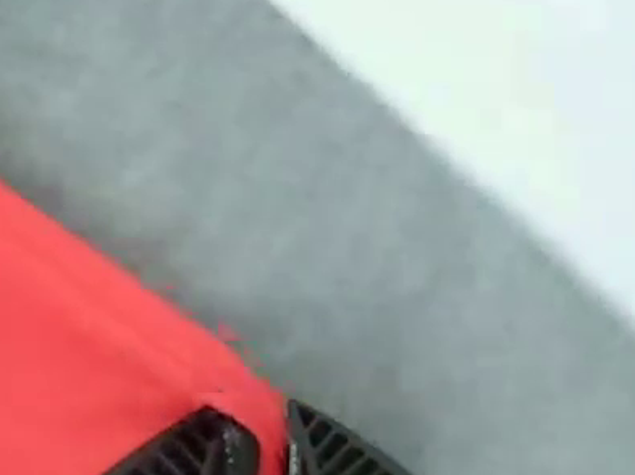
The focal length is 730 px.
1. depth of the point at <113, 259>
22.5 cm
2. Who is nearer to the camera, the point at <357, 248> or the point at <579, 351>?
the point at <357, 248>
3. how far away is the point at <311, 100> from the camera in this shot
28.2 cm
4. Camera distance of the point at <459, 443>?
26.8 cm
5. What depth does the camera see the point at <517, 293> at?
30.6 cm
